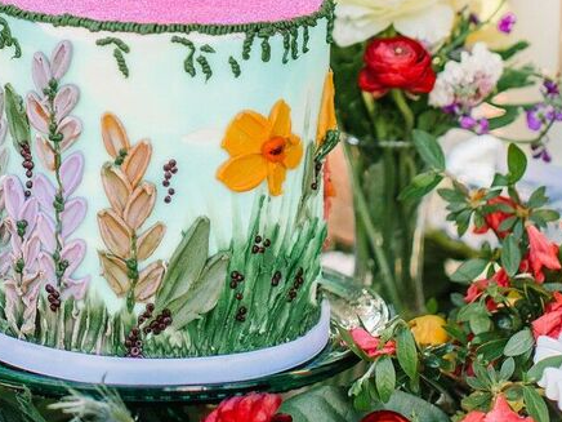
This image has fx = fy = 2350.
- What's the distance from my viewpoint to the white cake board at (145, 364) (m)? Round it. Format: JSON
- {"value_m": 1.3}
- What is the distance between the camera and the painted lavender sprig at (57, 176) (m)? Round it. Format: JSON
- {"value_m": 1.3}
- What distance separates the painted floral cake at (148, 170) from the camera (m)? Round it. Format: JSON
- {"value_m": 1.3}
- For the log: distance between the painted lavender sprig at (57, 176) and the white cake board at (145, 364) (m)? Round it. Format: JSON
- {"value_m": 0.1}
